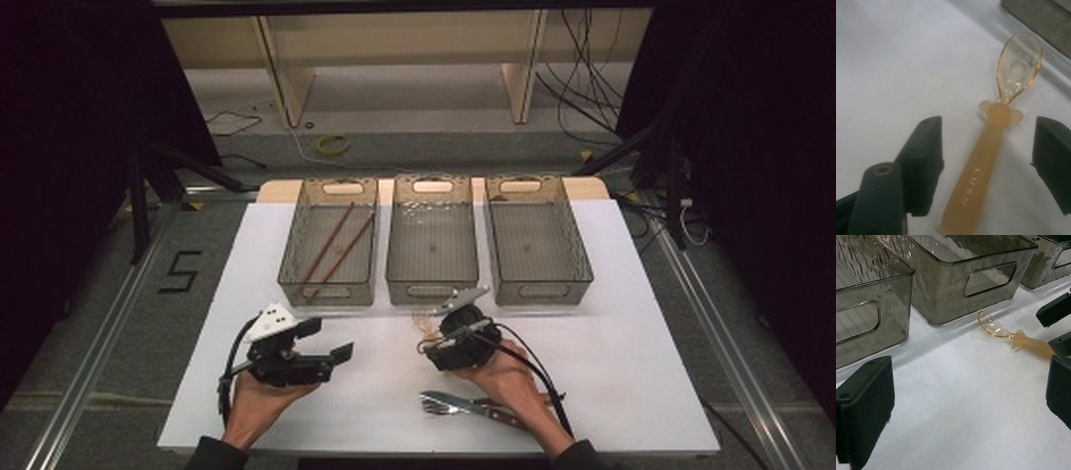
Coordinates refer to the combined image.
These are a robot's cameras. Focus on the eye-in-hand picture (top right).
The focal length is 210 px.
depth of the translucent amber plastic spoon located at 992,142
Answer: Somewhere near 124 mm.
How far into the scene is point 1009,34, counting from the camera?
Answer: Depth: 159 mm.
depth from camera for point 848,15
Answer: 185 mm.
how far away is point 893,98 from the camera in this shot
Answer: 153 mm or so.
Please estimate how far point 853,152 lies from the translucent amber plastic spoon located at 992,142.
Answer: It's about 90 mm.
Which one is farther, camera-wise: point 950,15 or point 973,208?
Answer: Point 950,15, by depth.
